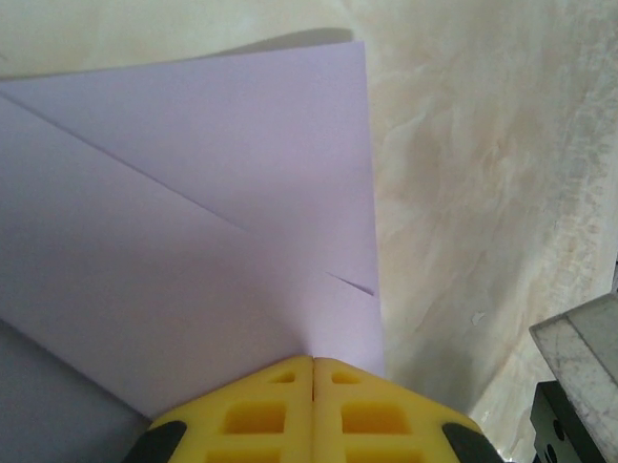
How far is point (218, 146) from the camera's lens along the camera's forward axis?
0.069 metres

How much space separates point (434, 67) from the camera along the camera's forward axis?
114 mm

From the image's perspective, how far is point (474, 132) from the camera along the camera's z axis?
0.141 meters

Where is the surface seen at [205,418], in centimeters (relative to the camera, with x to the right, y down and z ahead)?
(-1.7, 3.0, 6.6)

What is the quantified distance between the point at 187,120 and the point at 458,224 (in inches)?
4.29

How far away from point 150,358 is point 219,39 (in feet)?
0.172

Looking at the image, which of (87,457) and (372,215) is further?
(372,215)

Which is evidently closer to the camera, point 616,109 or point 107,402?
point 107,402

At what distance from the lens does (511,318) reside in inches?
8.53

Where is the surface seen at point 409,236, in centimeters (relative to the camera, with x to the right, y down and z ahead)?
(2.9, 0.2, 12.1)

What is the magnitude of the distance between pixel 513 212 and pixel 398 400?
0.144 metres

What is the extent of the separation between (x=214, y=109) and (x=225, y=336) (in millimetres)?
41

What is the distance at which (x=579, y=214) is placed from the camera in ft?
0.980

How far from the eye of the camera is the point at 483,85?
0.140m

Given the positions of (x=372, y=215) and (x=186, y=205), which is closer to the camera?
(x=186, y=205)

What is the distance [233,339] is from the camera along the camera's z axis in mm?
79

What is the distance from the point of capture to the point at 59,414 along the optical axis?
58mm
